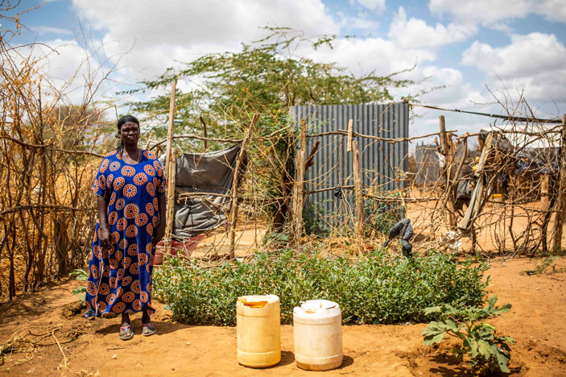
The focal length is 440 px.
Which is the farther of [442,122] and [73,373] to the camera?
[442,122]

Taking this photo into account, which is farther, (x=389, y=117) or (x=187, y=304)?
(x=389, y=117)

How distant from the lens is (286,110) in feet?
24.8

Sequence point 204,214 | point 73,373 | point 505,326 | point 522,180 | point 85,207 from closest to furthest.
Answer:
point 73,373
point 505,326
point 85,207
point 522,180
point 204,214

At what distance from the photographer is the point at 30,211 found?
188 inches

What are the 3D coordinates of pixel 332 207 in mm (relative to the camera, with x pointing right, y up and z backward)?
(931, -352, -8257)

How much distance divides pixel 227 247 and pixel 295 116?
11.2ft

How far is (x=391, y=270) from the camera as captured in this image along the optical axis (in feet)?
13.7

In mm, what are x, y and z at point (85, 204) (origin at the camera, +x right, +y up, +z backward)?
(-2503, -199, -5621)

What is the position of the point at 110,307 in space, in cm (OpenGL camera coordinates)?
(-141, -97, -361)

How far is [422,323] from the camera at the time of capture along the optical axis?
3890 mm

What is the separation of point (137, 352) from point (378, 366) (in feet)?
5.92

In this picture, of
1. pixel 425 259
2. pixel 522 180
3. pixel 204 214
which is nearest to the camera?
pixel 425 259

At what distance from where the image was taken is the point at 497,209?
6581mm

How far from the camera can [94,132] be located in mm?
5872

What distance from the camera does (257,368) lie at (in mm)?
3056

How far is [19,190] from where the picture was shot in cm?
466

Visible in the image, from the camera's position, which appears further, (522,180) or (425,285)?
(522,180)

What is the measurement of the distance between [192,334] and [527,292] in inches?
138

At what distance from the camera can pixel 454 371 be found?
2.93 meters

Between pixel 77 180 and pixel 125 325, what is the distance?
2.86 meters

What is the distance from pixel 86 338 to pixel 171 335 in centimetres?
71

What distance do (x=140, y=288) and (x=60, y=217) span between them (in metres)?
2.18
